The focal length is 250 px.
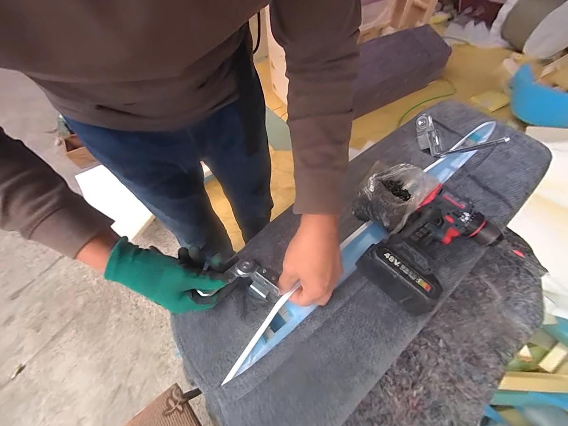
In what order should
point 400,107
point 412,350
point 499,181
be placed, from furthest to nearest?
point 400,107
point 499,181
point 412,350

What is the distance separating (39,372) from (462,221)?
154.1cm

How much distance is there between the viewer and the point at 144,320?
110.8 cm

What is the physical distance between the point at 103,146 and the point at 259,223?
0.527 metres

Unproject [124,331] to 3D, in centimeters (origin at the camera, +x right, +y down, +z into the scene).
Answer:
(-68.9, 50.9, 107.8)

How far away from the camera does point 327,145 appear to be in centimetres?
33.1

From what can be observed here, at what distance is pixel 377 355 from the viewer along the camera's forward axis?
0.373 metres

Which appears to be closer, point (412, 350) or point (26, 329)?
point (412, 350)

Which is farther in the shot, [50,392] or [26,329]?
[26,329]

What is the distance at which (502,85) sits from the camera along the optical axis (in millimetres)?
1721

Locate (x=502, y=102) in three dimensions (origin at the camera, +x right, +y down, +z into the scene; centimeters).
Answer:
(144.3, -73.1, 165.6)

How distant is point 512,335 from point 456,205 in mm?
274

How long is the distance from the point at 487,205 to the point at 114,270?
2.128 feet

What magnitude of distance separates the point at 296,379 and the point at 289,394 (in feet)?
0.067

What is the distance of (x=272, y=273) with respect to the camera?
442 millimetres

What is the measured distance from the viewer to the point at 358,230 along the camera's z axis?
473 mm

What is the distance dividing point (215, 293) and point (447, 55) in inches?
88.25

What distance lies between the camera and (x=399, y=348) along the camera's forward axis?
0.382 meters

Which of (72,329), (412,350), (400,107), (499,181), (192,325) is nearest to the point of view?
(192,325)

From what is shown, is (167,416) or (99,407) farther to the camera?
(99,407)

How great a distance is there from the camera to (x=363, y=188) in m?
0.481

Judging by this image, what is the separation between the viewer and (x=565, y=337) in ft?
2.701

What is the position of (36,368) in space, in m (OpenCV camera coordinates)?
(-0.995, 0.624, 1.007)
